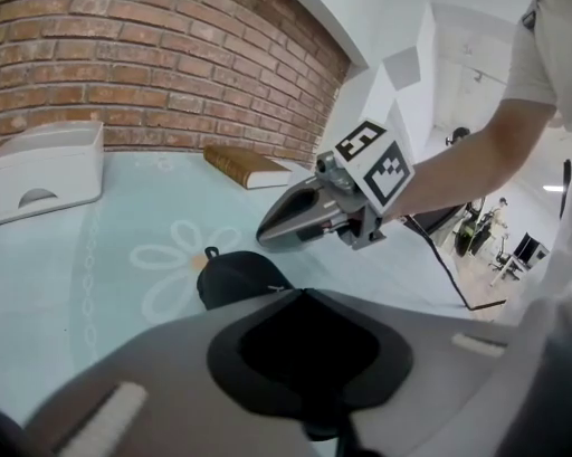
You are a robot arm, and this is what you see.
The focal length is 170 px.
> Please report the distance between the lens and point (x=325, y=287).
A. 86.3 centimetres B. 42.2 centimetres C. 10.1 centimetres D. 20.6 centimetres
D
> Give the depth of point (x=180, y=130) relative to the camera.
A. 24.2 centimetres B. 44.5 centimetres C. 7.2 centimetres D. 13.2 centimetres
B
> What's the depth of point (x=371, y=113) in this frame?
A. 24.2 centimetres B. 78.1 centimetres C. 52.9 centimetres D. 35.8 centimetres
B
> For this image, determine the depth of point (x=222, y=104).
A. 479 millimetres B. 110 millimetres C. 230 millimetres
A
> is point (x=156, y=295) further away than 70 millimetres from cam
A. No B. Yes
B
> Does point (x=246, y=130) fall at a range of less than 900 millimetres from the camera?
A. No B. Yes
B
